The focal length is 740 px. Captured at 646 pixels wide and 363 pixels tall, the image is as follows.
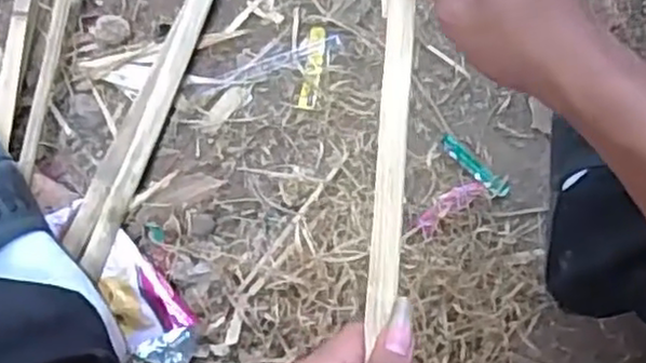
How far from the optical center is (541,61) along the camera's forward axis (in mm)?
353

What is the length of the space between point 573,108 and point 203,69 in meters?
0.533

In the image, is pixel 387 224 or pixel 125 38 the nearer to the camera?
pixel 387 224

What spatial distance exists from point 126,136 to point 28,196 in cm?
11.6

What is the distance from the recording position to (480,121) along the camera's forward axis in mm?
810

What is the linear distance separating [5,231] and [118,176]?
129 mm

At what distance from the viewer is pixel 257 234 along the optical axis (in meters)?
0.784

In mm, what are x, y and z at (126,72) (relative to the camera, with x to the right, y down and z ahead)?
(-213, -118, 805)

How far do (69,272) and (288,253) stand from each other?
8.56 inches

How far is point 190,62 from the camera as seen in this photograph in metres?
0.801

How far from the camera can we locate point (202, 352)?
0.776m

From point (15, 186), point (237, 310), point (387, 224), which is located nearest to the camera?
point (387, 224)

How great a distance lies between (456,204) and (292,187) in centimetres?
17.7

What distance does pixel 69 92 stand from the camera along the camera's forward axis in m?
0.797

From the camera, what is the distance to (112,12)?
0.811 m

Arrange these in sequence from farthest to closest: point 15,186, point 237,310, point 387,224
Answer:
point 237,310 > point 15,186 > point 387,224

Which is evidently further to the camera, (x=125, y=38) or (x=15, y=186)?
(x=125, y=38)

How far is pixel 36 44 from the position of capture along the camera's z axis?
78.9 centimetres

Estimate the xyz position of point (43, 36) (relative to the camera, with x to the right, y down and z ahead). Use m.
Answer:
(-0.297, -0.154, 0.790)

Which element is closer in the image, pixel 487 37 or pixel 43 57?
pixel 487 37

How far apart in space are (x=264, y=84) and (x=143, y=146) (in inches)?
5.78

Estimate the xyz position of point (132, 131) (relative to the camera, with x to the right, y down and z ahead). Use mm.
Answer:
(-201, -52, 779)

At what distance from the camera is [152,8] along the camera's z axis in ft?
2.702
